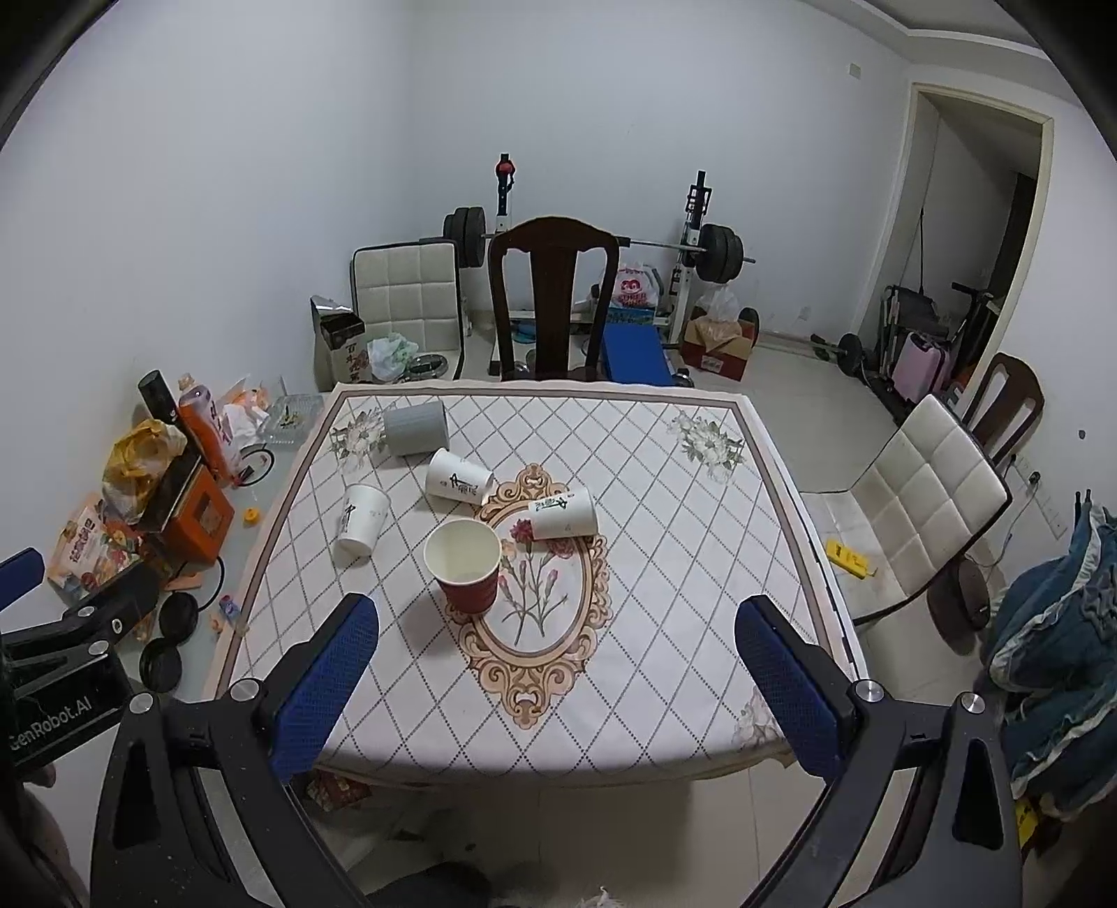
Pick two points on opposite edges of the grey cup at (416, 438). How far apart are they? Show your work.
True size: about 8.2 cm
Edge pixels: (412, 407), (419, 456)
Size in pixels = sqrt((419 - 412)^2 + (456 - 407)^2) = 49 px
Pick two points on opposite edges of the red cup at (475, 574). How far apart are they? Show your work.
True size: about 11.3 cm
Edge pixels: (444, 523), (493, 603)
Size in pixels = sqrt((493 - 444)^2 + (603 - 523)^2) = 94 px
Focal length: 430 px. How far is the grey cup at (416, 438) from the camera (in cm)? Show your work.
Distance = focal length * true size / size in pixels = 430 * 8.2 / 49 = 72.0 cm
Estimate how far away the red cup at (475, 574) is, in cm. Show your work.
Distance = focal length * true size / size in pixels = 430 * 11.3 / 94 = 51.7 cm
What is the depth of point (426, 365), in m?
1.429
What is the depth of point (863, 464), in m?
1.838
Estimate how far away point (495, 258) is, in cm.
122.1
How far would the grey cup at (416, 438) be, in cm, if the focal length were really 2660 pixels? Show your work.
Distance = focal length * true size / size in pixels = 2660 * 8.2 / 49 = 445.1 cm
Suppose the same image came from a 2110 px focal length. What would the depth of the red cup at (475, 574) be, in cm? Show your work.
Distance = focal length * true size / size in pixels = 2110 * 11.3 / 94 = 253.6 cm
